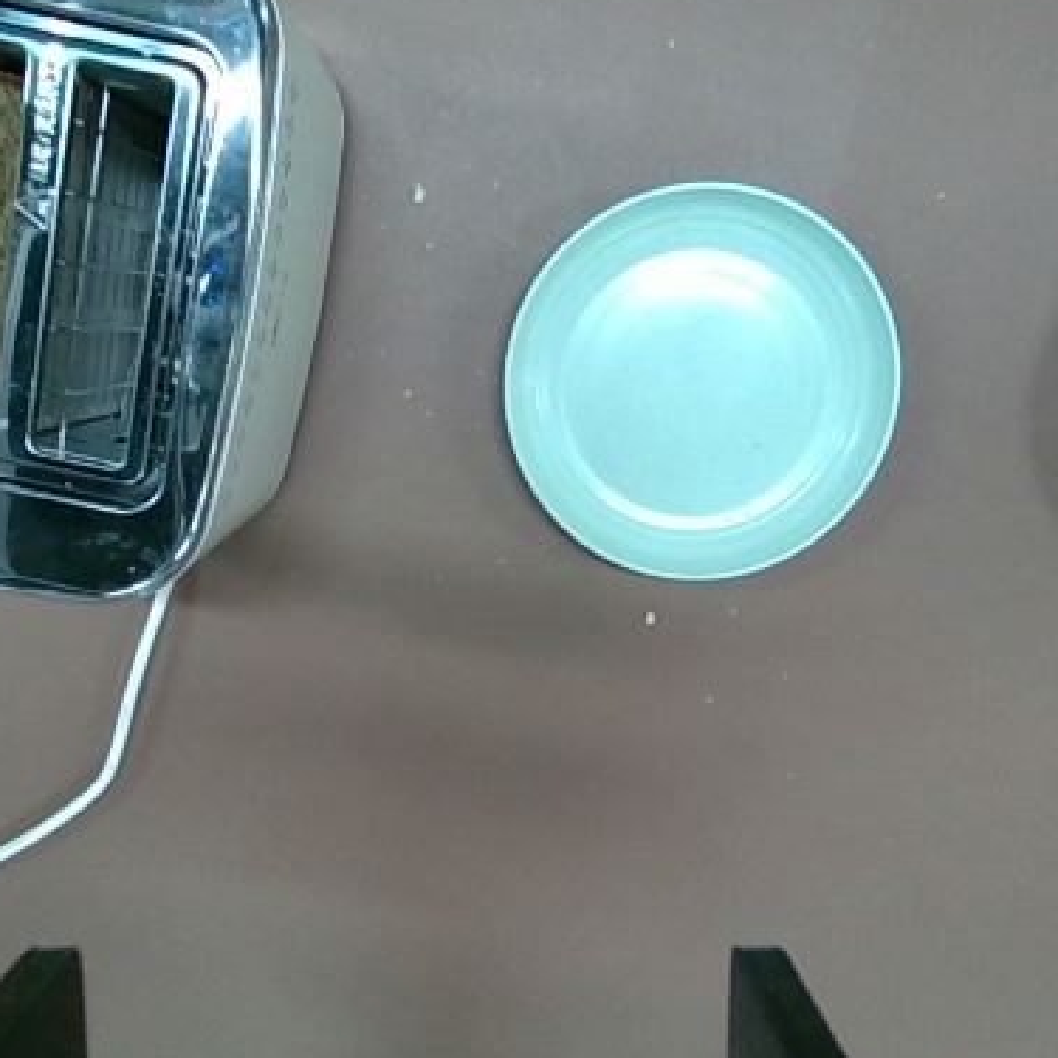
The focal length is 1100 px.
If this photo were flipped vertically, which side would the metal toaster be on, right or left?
left
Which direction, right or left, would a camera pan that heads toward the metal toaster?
left
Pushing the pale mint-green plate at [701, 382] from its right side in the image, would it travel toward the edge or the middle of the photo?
the middle
